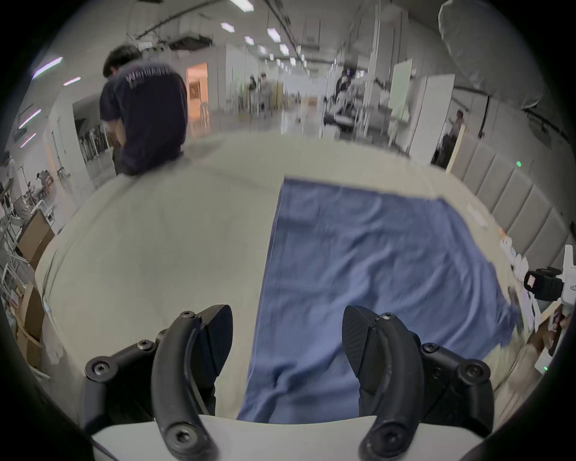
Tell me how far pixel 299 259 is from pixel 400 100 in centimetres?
432.7

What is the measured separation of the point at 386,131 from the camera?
3.999 meters

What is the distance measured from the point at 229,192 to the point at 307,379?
0.399 meters

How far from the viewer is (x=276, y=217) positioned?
1.098ft

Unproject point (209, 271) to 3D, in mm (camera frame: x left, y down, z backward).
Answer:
(120, 62, -240)

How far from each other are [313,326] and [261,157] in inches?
21.98

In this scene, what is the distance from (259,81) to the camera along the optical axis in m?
4.259

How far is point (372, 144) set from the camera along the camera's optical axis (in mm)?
3015

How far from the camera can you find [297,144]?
72.1 cm

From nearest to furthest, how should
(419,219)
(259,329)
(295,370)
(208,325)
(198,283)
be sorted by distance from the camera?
1. (208,325)
2. (295,370)
3. (259,329)
4. (198,283)
5. (419,219)

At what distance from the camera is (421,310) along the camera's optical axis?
0.660 ft

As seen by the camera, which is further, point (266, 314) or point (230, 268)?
point (230, 268)

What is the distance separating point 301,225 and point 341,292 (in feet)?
0.477

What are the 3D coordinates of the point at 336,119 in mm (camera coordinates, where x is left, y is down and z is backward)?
(-1056, -2455, -3136)

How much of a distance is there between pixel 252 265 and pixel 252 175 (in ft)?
0.985

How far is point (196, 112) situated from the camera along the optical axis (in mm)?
5147

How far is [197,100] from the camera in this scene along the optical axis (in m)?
4.848

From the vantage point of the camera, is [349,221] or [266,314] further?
[349,221]

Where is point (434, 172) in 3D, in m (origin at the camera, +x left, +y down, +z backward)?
(-0.887, -0.360, -0.748)

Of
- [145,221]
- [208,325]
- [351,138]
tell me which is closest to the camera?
[208,325]

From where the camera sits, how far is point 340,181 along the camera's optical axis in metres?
0.472

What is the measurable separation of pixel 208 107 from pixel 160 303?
23.799 ft

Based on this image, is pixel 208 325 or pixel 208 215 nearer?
pixel 208 325
